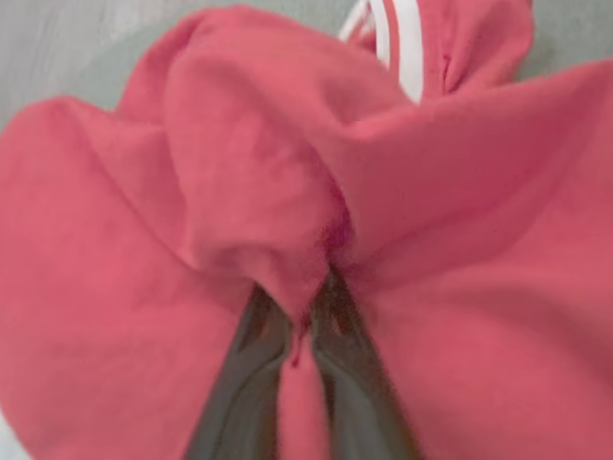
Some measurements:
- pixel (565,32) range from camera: 184 mm
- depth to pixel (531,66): 179 mm
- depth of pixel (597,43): 177 mm
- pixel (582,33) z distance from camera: 181 mm
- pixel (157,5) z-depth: 975 mm
